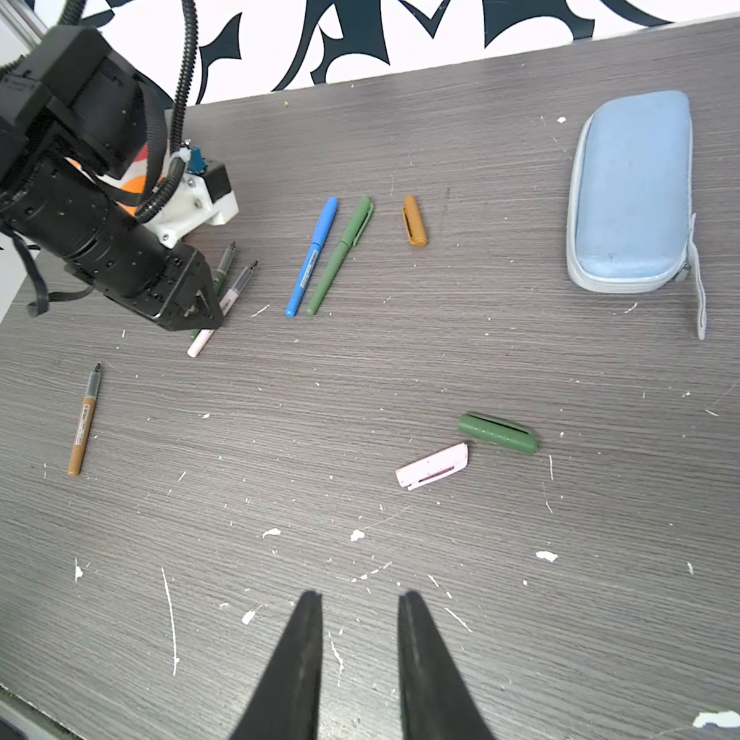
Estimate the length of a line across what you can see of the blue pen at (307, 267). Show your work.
Real size ≈ 14.1 cm
Edges: (289, 317), (334, 197)
Size in the image = √((334 - 289)² + (317 - 197)²) = 128 px
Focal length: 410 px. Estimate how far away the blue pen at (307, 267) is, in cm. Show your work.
Distance = focal length · real size / size in the image = 410 · 14.1 / 128 = 45.2 cm
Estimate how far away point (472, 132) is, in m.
0.45
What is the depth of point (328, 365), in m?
0.39
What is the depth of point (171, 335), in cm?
47.5
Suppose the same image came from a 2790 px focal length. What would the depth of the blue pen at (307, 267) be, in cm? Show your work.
Distance = focal length · real size / size in the image = 2790 · 14.1 / 128 = 307.3 cm
